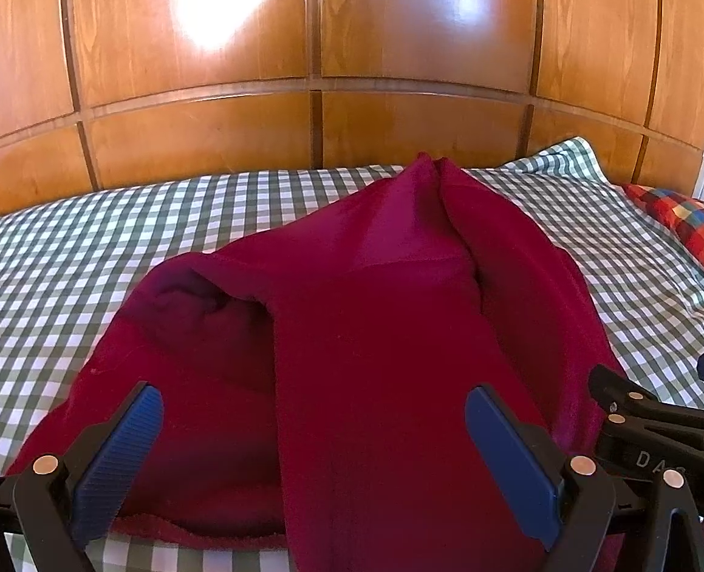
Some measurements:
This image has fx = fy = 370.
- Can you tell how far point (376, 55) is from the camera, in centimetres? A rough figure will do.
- Point (376, 55) sits about 49 centimetres away.
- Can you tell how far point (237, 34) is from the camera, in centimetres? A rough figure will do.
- Point (237, 34) sits about 43 centimetres away.
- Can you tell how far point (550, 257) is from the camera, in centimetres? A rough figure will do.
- Point (550, 257) sits about 28 centimetres away.
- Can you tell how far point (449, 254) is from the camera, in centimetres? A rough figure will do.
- Point (449, 254) sits about 31 centimetres away.
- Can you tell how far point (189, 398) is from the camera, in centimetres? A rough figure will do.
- Point (189, 398) sits about 20 centimetres away.
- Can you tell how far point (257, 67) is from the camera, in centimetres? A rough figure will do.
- Point (257, 67) sits about 47 centimetres away.
